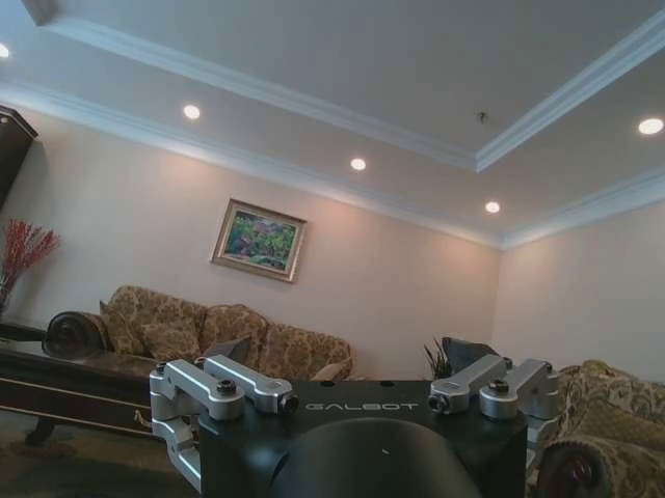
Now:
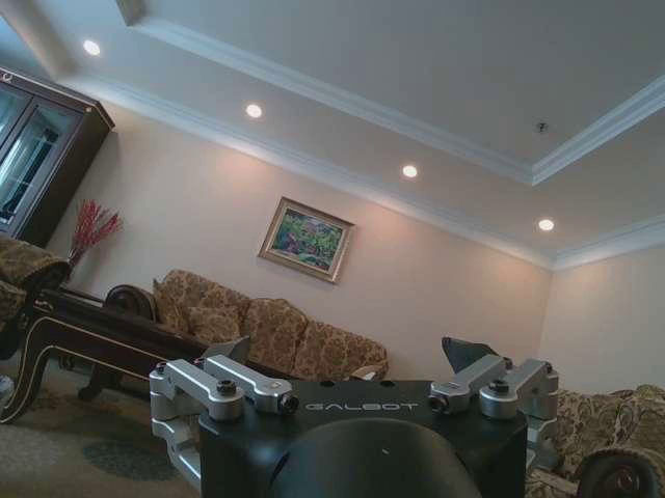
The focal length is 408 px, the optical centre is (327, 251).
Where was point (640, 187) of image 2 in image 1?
[575, 169]
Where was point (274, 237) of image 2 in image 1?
[226, 241]
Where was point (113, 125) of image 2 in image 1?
[36, 134]
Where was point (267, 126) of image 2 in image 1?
[208, 126]
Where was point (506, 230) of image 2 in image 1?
[455, 215]
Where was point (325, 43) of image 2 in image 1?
[260, 40]
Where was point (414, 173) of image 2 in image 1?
[362, 166]
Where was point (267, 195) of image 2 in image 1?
[215, 198]
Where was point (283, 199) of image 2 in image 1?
[231, 201]
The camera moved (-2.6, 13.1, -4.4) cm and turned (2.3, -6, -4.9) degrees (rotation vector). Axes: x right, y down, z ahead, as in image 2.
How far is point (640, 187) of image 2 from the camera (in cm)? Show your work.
In image 1: (575, 169)
Lens distortion: small
Without the rotation = (575, 169) rotated by (-2.3, 6, 4.9) degrees = (642, 205)
Disparity in y = 205 - 187 = 18 px
Pixels from centre = 205 - 251 = -46 px
Depth = (focal length × move down - pixels from centre × move ahead) / disparity = (408 × 13.1 - (-46) × (-4.4)) / 18 = (5344.8 - 202.4) / 18 = 5142.4 / 18 = 285.7 cm
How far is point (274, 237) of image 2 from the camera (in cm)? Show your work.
In image 1: (226, 241)
Lens distortion: small
Without the rotation = (226, 241) rotated by (-2.3, 6, 4.9) degrees = (271, 251)
Disparity in y = 251 - 237 = 14 px
Pixels from centre = 251 - 251 = 0 px
Depth = (focal length × move down - pixels from centre × move ahead) / disparity = (408 × 13.1 - 0 × (-4.4)) / 14 = (5344.8 - 0) / 14 = 5344.8 / 14 = 381.8 cm
